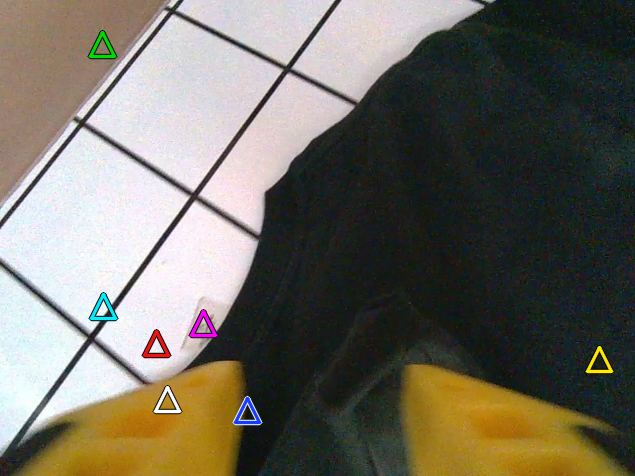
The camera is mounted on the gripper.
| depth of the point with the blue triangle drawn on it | 19.6 centimeters |
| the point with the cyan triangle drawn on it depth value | 22.6 centimeters |
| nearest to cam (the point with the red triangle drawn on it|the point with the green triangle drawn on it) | the point with the red triangle drawn on it |
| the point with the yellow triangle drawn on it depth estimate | 18.1 centimeters |
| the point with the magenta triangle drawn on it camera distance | 21.7 centimeters |
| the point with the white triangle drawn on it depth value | 7.2 centimeters |
